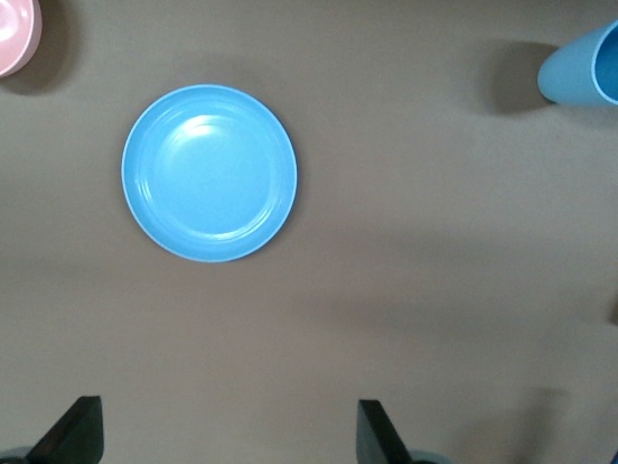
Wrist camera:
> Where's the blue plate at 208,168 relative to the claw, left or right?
left
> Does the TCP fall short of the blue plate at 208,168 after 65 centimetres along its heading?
no
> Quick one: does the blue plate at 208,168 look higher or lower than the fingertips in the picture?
higher
